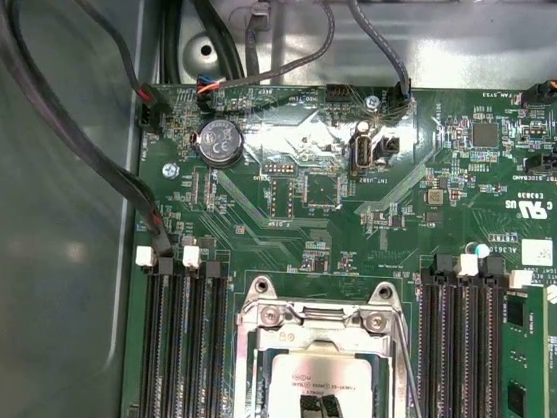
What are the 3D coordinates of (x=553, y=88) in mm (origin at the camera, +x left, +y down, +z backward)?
(-119, -52, -176)

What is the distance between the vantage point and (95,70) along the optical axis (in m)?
0.149

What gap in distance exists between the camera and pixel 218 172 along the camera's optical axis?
7.10 inches

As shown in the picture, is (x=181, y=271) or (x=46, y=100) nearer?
(x=46, y=100)

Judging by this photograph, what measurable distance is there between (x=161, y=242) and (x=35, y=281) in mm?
50

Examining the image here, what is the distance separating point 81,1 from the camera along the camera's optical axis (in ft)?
0.438

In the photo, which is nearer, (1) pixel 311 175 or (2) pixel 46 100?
(2) pixel 46 100

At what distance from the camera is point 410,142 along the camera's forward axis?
182mm

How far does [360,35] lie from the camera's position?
20.3cm

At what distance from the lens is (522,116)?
7.22 inches

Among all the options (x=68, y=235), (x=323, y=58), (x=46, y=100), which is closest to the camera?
(x=46, y=100)

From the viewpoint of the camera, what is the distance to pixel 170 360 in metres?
0.170

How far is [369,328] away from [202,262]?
76 mm

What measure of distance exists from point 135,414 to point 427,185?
0.546 feet

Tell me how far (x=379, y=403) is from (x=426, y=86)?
0.494ft

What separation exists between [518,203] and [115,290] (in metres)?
0.183

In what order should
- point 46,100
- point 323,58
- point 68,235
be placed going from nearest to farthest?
point 46,100, point 68,235, point 323,58

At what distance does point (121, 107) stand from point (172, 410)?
0.135m

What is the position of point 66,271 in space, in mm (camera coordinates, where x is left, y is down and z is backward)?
(74, 22, -135)

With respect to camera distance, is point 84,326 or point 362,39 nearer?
point 84,326

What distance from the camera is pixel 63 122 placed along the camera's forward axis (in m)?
0.102

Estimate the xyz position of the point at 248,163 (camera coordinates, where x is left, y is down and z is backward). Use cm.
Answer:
(1.4, -2.0, -18.0)

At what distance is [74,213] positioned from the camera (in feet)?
0.455
